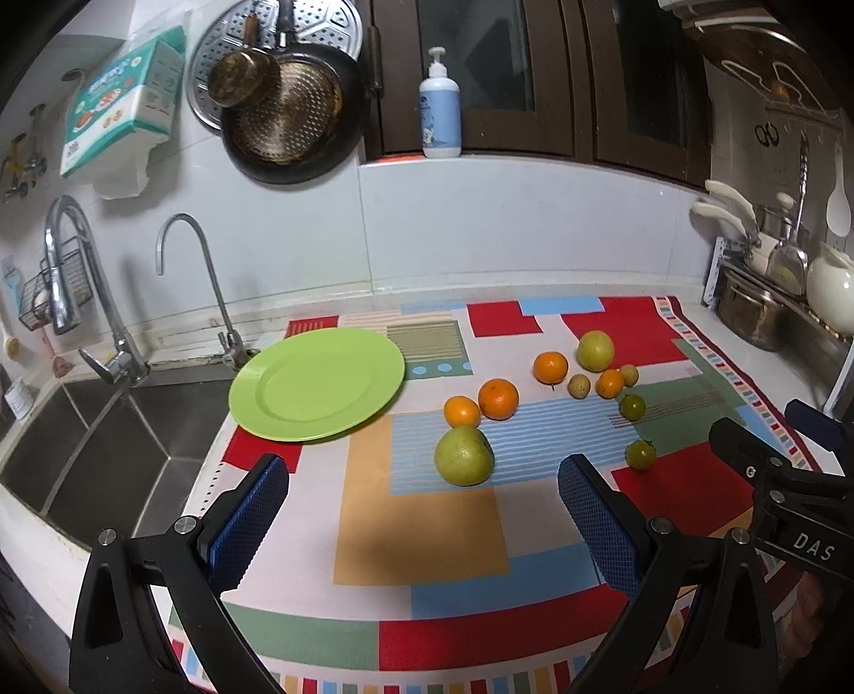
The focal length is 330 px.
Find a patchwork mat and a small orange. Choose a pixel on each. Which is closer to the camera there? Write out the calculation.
Patchwork mat: at (422, 539), depth ≈ 22.2 cm
Small orange: at (462, 411), depth ≈ 30.2 cm
Depths: 22.2 < 30.2
Answer: patchwork mat
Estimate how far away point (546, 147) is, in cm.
44.9
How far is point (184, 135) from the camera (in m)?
0.324
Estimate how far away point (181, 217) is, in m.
0.288
